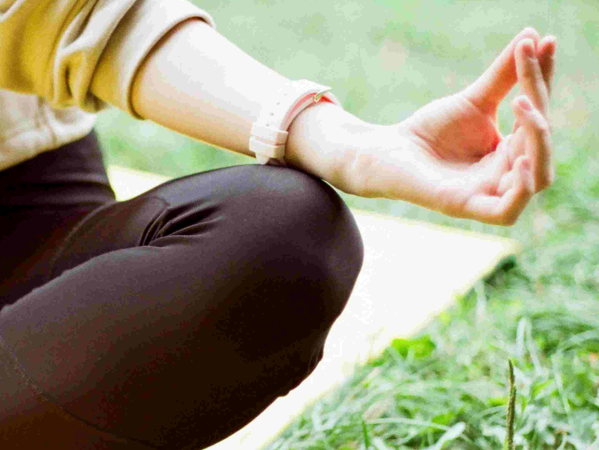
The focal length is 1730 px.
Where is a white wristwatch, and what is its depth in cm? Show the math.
Position in the image: (284, 118)
Edges: (254, 155), (316, 82)
Span in the image = sqrt((316 - 254)^2 + (155 - 82)^2) = 96 px
Actual span ≈ 6.2 cm
Depth = focal length * actual span / span in the image = 1730 * 6.2 / 96 = 111.7 cm
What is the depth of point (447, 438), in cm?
135.2
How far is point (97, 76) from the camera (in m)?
1.16
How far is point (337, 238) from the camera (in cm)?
113.5
